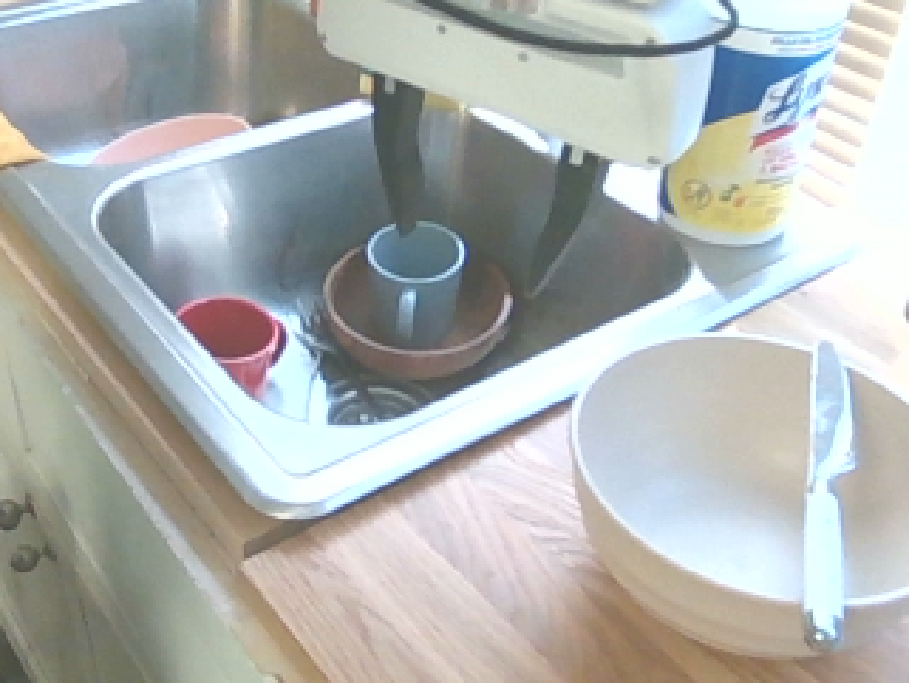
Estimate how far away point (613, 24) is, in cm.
45.5
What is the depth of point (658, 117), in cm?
46.4
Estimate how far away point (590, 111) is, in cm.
48.3
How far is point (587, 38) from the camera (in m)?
0.471
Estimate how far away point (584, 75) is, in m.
0.477
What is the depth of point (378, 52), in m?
0.542
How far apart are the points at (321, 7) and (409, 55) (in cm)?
5.4
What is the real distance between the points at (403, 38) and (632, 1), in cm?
12.2
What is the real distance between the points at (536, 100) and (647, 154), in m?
0.055
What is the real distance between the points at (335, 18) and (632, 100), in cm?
15.7
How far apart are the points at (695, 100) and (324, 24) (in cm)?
19.1
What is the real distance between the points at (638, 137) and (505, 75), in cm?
6.7
